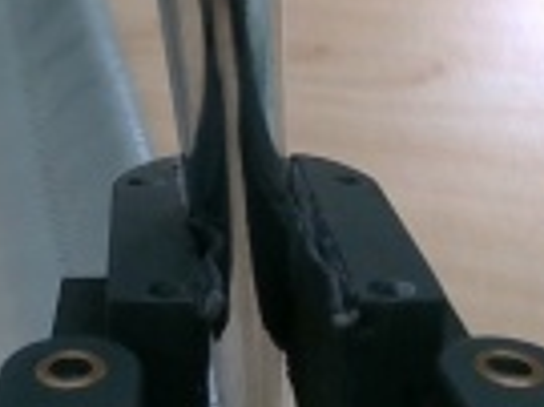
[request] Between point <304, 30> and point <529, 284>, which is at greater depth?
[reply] point <304, 30>
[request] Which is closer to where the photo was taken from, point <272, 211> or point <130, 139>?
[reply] point <272, 211>
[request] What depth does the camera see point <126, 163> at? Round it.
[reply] approx. 23 cm
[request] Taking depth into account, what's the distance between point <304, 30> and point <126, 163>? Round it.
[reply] approx. 7 cm
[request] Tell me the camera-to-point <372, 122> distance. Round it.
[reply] approx. 24 cm
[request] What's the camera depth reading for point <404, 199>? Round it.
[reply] approx. 22 cm
